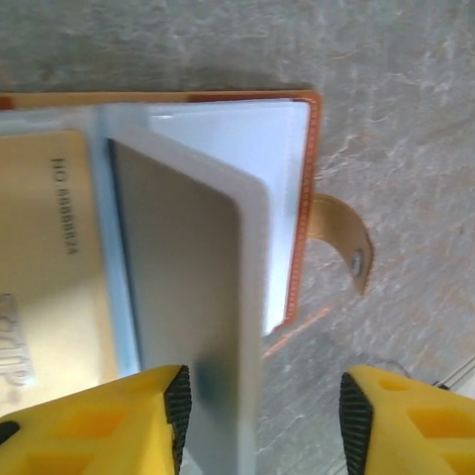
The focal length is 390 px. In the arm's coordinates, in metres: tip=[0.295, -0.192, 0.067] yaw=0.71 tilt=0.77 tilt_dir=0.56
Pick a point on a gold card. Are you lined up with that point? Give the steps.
Gold card: at (27, 287)
Where the gripper would land if it went straight down: (147, 280)
Error right in the picture: about -0.033 m
Error up in the picture: about 0.022 m
Picture right, in the arm's axes = (cos(yaw), sin(yaw)) = (cos(0.71), sin(0.71)) = (0.758, 0.652)
Picture up, in the arm's axes = (-sin(yaw), cos(yaw)) = (-0.652, 0.758)
Move = error right * picture right + error up * picture up = -0.033 * (0.758, 0.652) + 0.022 * (-0.652, 0.758) = (-0.039, -0.005) m
Goal = tip + move = (0.295, -0.192) + (-0.039, -0.005) = (0.256, -0.197) m
Distance to move = sqrt((-0.039)^2 + (-0.005)^2) = 0.039 m
Lined up (within 0.02 m)? 0.039 >= 0.02, so no
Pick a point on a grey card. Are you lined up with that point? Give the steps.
Grey card: at (180, 297)
Where the gripper would land if it went straight down: (147, 280)
Error right in the picture: about -0.007 m, ignoring height (the point only appears right of the landing spot because of the viewpoint)
Error up in the picture: about 0.019 m, ignoring height (the point only appears below the landing spot because of the viewpoint)
Picture right, in the arm's axes = (cos(yaw), sin(yaw)) = (cos(0.71), sin(0.71)) = (0.758, 0.652)
Picture up, in the arm's axes = (-sin(yaw), cos(yaw)) = (-0.652, 0.758)
Move = error right * picture right + error up * picture up = -0.007 * (0.758, 0.652) + 0.019 * (-0.652, 0.758) = (-0.018, 0.010) m
Goal = tip + move = (0.295, -0.192) + (-0.018, 0.010) = (0.277, -0.182) m
Distance to move = sqrt((-0.018)^2 + 0.010^2) = 0.021 m
Lined up (within 0.02 m)? 0.021 >= 0.02, so no
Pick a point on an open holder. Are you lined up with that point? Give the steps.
Open holder: at (338, 223)
Where the gripper would land if it went straight down: (147, 280)
Error right in the picture: about 0.077 m
Error up in the picture: about -0.002 m
Picture right, in the arm's axes = (cos(yaw), sin(yaw)) = (cos(0.71), sin(0.71)) = (0.758, 0.652)
Picture up, in the arm's axes = (-sin(yaw), cos(yaw)) = (-0.652, 0.758)
Move = error right * picture right + error up * picture up = 0.077 * (0.758, 0.652) + (-0.002) * (-0.652, 0.758) = (0.060, 0.049) m
Goal = tip + move = (0.295, -0.192) + (0.060, 0.049) = (0.355, -0.143) m
Distance to move = sqrt(0.060^2 + 0.049^2) = 0.077 m
Lined up (within 0.02 m)? 0.077 >= 0.02, so no
